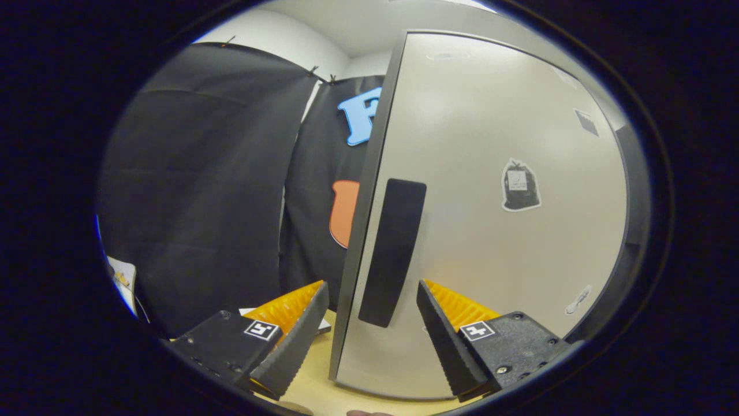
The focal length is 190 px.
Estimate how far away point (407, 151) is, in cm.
15.9
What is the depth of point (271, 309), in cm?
8.4
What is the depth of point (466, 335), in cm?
5.6
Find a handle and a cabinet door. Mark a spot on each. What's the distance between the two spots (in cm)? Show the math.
Handle: at (392, 251), depth ≈ 12.8 cm
Cabinet door: at (491, 231), depth ≈ 12.8 cm
Offset across the image ≈ 8.4 cm
Depth offset = 12.8 - 12.8 = 0.0 cm
Total distance = √(offset across the image² + depth offset²) = √(8.4² + 0.0²) = 8.4 cm
